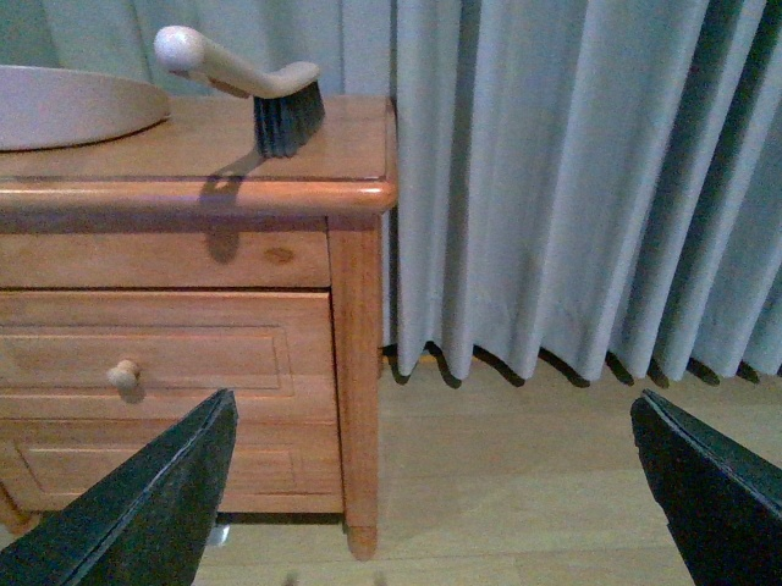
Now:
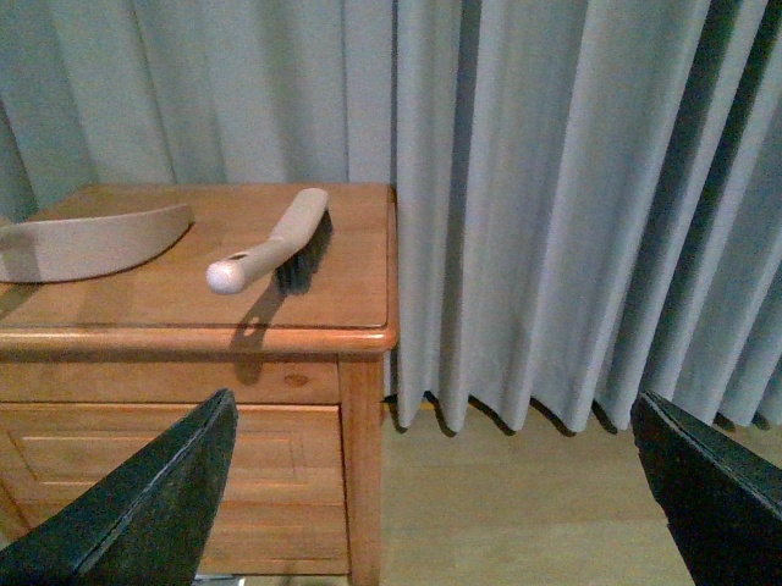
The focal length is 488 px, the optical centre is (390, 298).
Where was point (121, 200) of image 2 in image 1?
hidden
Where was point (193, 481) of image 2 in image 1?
on the gripper
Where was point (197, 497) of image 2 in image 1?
on the gripper
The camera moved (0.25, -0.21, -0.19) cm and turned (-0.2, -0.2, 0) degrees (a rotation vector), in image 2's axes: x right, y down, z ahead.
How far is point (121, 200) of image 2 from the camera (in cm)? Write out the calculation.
Match in image 1: hidden, so can't triangulate
Depth ≈ 66.9 cm
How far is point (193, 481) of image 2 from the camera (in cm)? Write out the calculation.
Match in image 1: it moves with the camera, so can't triangulate
Depth ≈ 8.3 cm
